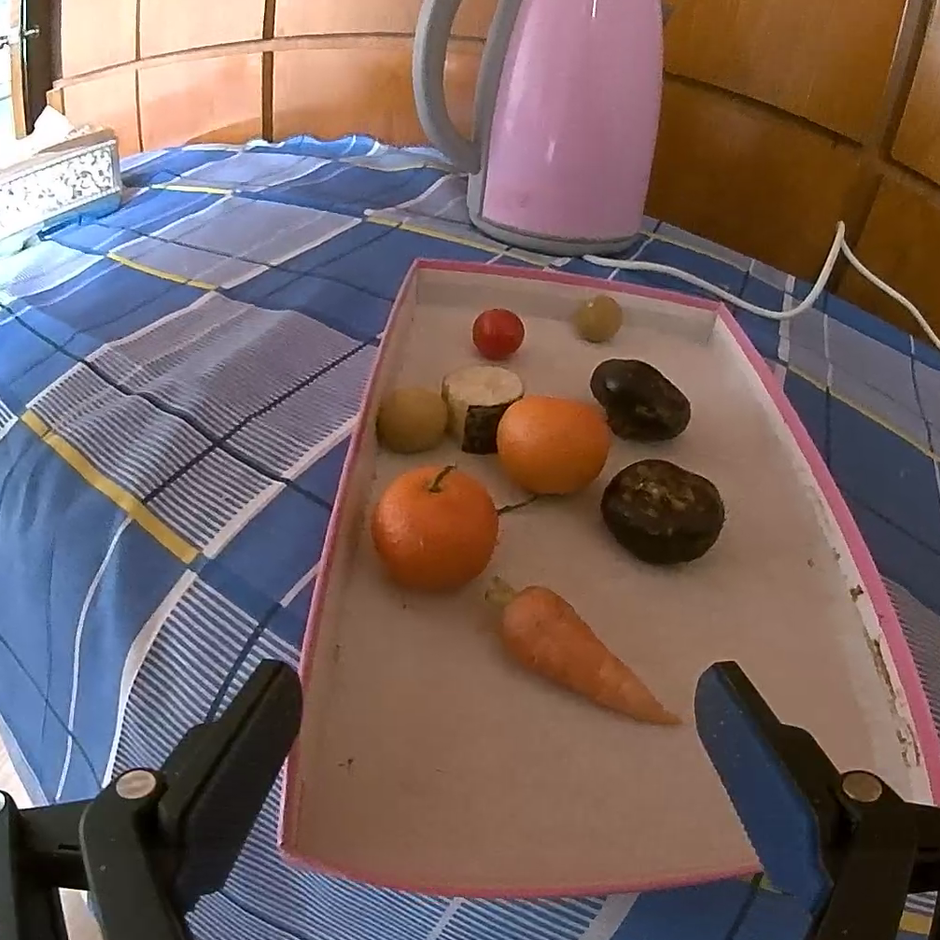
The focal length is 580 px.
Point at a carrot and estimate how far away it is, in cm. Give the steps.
Location: (577, 655)
Opposite edges: (552, 684), (598, 637)
Size in pixels = sqrt((598 - 552)^2 + (684 - 637)^2) = 66 px
Physical size ≈ 1.9 cm
Depth = focal length * physical size / size in pixels = 580 * 1.9 / 66 = 16.7 cm
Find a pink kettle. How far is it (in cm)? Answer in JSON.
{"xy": [568, 109], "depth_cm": 33.3}
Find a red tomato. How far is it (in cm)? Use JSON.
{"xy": [498, 333], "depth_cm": 27.7}
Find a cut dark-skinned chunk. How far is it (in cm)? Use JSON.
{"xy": [485, 406], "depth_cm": 22.1}
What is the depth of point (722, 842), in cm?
13.7
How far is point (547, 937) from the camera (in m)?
0.129
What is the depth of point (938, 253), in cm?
39.7
